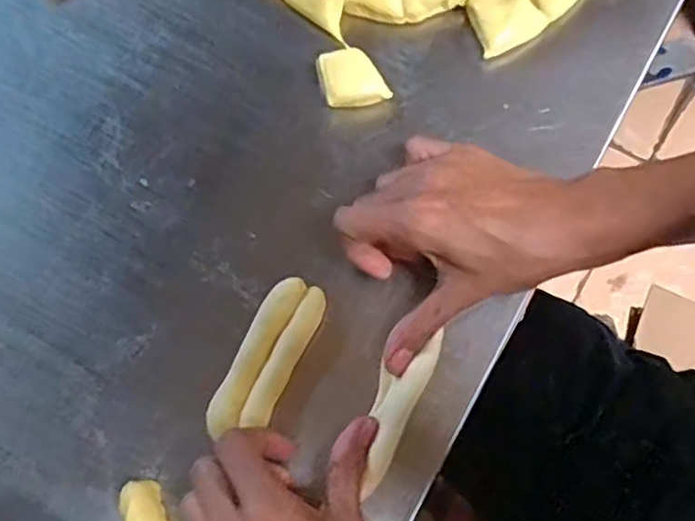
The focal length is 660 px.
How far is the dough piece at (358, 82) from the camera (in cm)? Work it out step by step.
Endpoints: (321, 92), (382, 75)
Actual span ≈ 4.2 cm
Span in the image = √((382 − 321)² + (92 − 75)²) = 63 px
Distance from the camera = focal length × actual span ÷ span in the image = 660 × 4.2 ÷ 63 = 44.0 cm
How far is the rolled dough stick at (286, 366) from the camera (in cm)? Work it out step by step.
Endpoints: (321, 289), (248, 428)
Actual span ≈ 9.3 cm
Span in the image = √((321 − 248)² + (428 − 289)²) = 157 px
Distance from the camera = focal length × actual span ÷ span in the image = 660 × 9.3 ÷ 157 = 39.1 cm
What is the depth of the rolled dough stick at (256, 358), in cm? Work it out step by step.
Endpoints: (295, 277), (209, 437)
Actual span ≈ 10.8 cm
Span in the image = √((295 − 209)² + (437 − 277)²) = 182 px
Distance from the camera = focal length × actual span ÷ span in the image = 660 × 10.8 ÷ 182 = 39.2 cm
